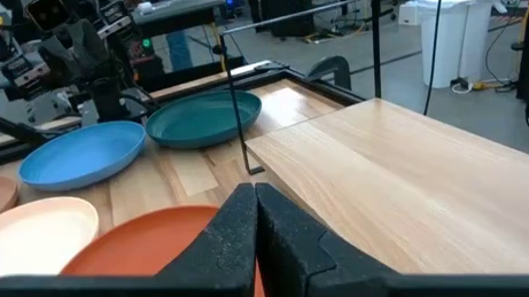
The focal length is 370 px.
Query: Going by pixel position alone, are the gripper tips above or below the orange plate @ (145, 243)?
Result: above
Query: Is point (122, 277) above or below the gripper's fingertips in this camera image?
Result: below
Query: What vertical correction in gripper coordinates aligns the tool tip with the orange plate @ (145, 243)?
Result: down 181 mm
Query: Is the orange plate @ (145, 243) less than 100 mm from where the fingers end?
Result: nope
